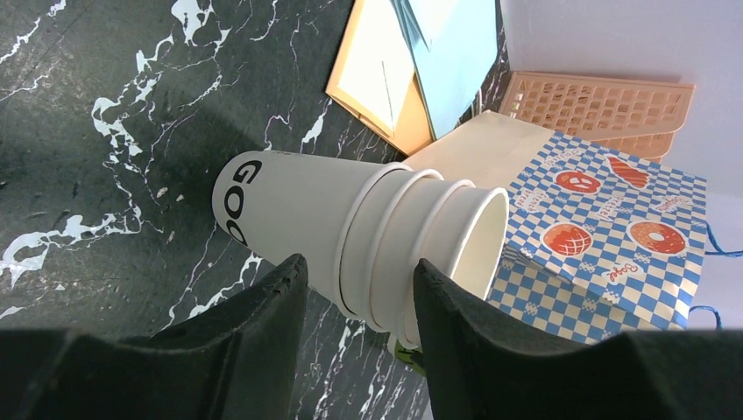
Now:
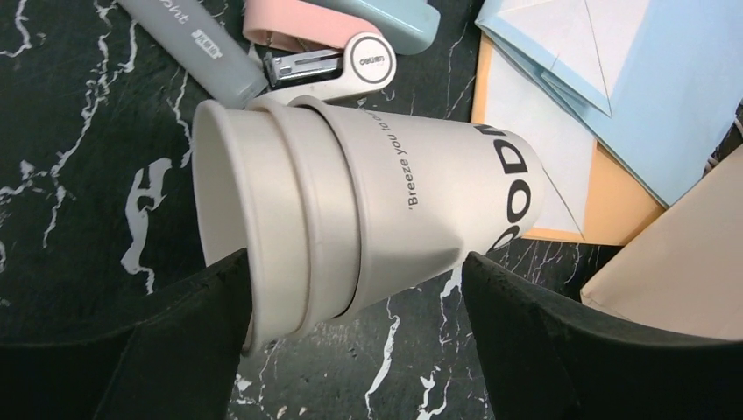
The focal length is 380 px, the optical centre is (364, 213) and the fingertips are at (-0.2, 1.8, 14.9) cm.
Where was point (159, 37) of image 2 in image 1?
out of view
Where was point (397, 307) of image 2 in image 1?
[272, 134]
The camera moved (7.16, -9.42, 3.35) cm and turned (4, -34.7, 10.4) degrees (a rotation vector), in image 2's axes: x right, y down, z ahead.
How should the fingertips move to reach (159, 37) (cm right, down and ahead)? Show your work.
Same point in image 1: out of view, so can't triangulate
Depth by eye ≈ 15.2 cm
Right of the camera ≈ -8.3 cm
Down from the camera ≈ -7.2 cm
Offset = (right, down, depth) - fingertips = (-8.3, -7.2, 15.2) - (-0.2, 1.8, 14.9) = (-8.1, -9.0, 0.3) cm
Between the fingers? no
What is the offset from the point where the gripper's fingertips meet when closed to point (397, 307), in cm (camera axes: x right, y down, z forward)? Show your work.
Same point in image 1: (272, 134)
Lens distortion: small
Corrected for the turn = (272, 134) rotated by (-4, 34.7, -10.4) degrees = (498, 156)
Shift in y = 156 - 307 = -151 px
Pixels from centre = 156 - 213 = -57 px
Depth = (focal length * move down - pixels from centre * move ahead) / shift = (380 * (-9.42) - (-57) * 3.35) / (-151) = (-3579.6 - (-190.95)) / (-151) = -3388.65 / (-151) = 22.4 cm
Right of the camera = (x - centre x) * depth / focal length = (397 - 364) * 22.4 / 380 = 1.9 cm
Down from the camera = (y - centre y) * depth / focal length = (307 - 213) * 22.4 / 380 = 5.5 cm
Offset = (right, down, depth) - fingertips = (1.9, 5.5, 22.4) - (-0.2, 1.8, 14.9) = (2.1, 3.7, 7.5) cm
Between the fingers? no
